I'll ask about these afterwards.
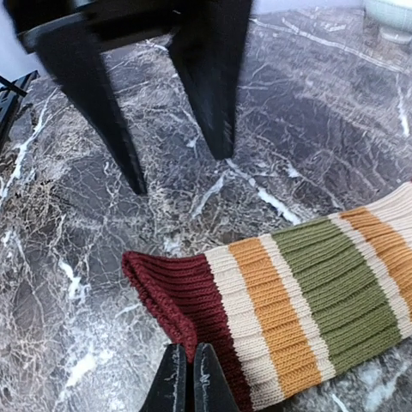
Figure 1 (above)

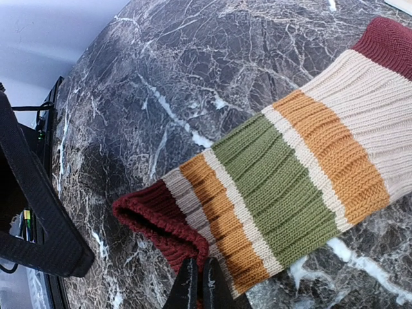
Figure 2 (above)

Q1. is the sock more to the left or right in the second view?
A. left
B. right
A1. B.

